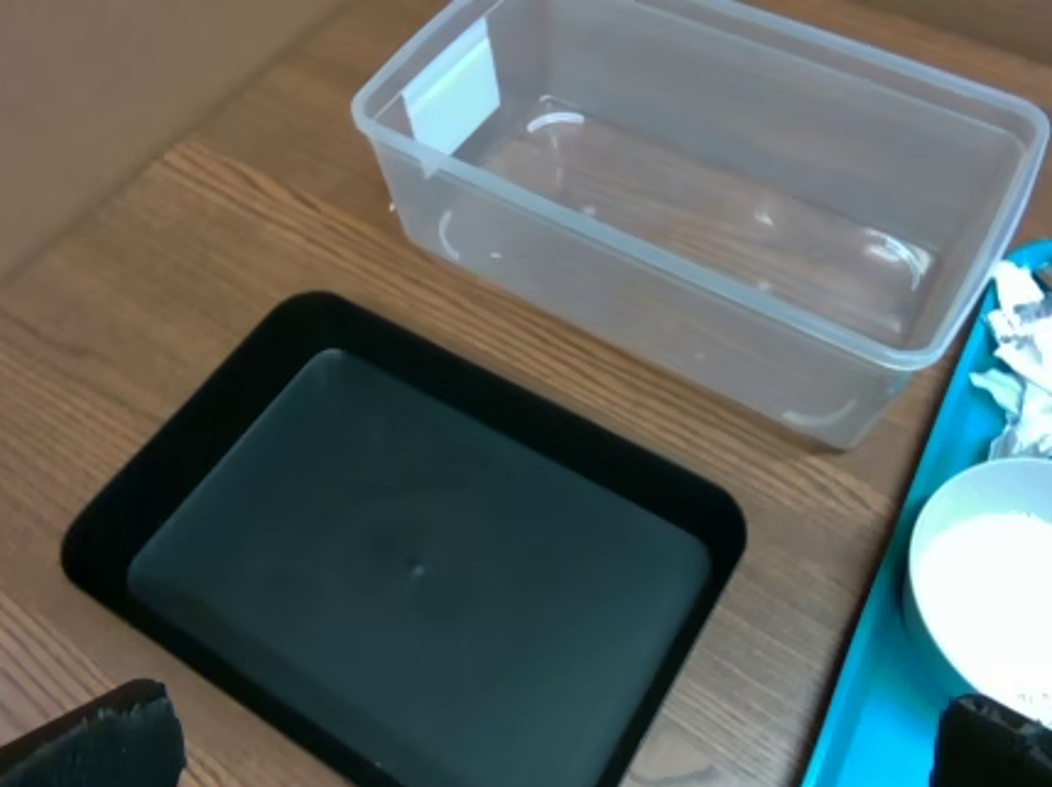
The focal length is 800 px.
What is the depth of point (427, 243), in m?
0.479
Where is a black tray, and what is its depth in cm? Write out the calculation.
Position in the image: (423, 562)
Edge pixels: (151, 440), (655, 709)
Span in pixels = √((655 − 151)² + (709 − 440)²) = 571 px
Physical span ≈ 27.1 cm
Depth = focal length × physical span / span in pixels = 800 × 27.1 / 571 = 38.0 cm
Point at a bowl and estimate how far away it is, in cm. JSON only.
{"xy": [1043, 489], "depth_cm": 36.0}
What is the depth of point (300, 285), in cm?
48.0
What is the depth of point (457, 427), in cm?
42.6
